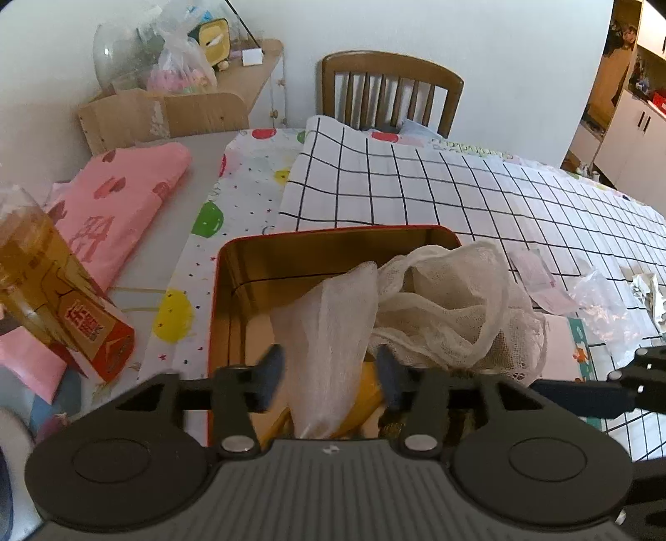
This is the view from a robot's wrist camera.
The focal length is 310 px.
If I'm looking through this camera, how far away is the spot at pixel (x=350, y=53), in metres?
The camera is 0.785 m from the spot at pixel (x=350, y=53).
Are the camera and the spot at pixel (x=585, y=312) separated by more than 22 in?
no
